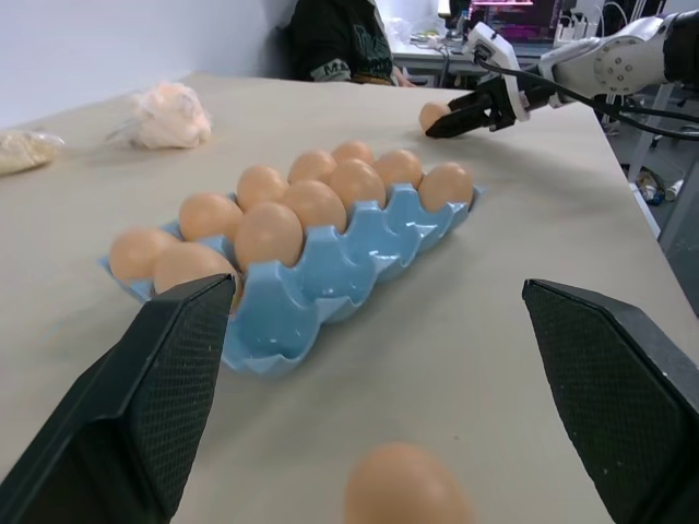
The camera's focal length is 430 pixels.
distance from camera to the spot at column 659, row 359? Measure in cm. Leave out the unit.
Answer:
6.4
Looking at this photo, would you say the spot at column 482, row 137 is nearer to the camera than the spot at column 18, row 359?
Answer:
no
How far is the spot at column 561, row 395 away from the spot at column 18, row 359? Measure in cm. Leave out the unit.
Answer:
26.3
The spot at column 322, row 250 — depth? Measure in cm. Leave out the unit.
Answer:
25.0
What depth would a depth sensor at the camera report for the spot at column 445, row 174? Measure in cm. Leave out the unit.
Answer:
33.1
